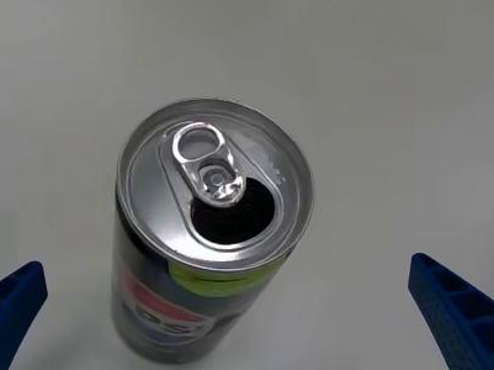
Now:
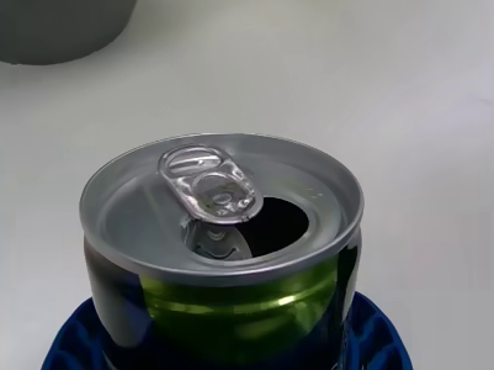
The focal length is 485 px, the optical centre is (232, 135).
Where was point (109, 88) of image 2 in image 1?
out of view
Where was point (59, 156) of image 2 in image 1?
[247, 25]
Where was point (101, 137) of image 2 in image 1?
[282, 18]
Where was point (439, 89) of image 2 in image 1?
out of view
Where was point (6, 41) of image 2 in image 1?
out of view
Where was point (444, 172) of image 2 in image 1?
out of view
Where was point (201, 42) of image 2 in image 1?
out of view
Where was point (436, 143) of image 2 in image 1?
out of view
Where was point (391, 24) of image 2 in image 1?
out of view
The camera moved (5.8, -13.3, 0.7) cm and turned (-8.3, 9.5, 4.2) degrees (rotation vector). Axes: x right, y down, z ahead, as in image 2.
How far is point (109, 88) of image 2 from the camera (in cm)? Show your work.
Match in image 1: out of view, so can't triangulate
Estimated depth ≈ 33.9 cm
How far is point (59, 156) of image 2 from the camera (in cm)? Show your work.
Match in image 1: (247, 25)
Lens distortion: small
Without the rotation = (247, 25) rotated by (8.3, -9.5, -4.2) degrees = (154, -51)
Shift in y = -51 − 156 = -207 px
Pixels from centre = -51 − 135 = -186 px
Depth = (focal length × move down − pixels from centre × move ahead) / shift = (485 × (-13.3) − (-186) × 0.7) / (-207) = (-6450.5 − (-130.2)) / (-207) = -6320.3 / (-207) = 30.5 cm
